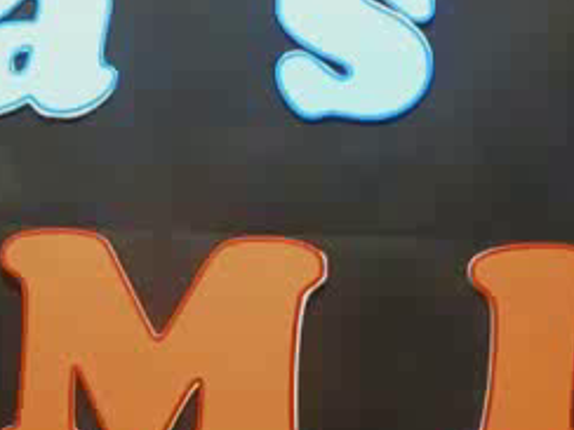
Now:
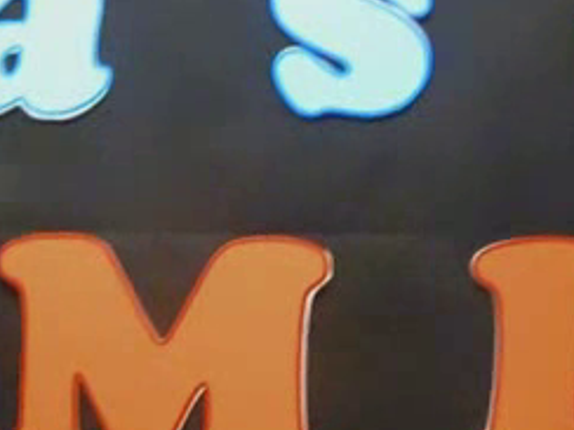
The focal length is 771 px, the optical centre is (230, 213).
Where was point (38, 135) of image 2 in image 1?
[46, 132]
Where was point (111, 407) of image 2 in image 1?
[107, 400]
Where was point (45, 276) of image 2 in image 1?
[47, 270]
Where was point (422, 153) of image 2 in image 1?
[422, 158]
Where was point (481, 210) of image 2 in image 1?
[480, 215]
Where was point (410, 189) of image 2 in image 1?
[410, 192]
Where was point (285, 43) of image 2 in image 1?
[289, 46]
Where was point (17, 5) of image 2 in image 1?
[29, 5]
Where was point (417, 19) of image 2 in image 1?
[420, 25]
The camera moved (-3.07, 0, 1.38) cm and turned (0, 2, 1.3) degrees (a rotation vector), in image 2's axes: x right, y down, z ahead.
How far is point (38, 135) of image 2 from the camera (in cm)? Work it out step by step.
In image 1: (46, 132)
Lens distortion: too large to triangulate
Depth ≈ 85.0 cm
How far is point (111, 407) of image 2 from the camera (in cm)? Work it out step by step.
In image 1: (107, 400)
Lens distortion: too large to triangulate
Depth ≈ 78.6 cm
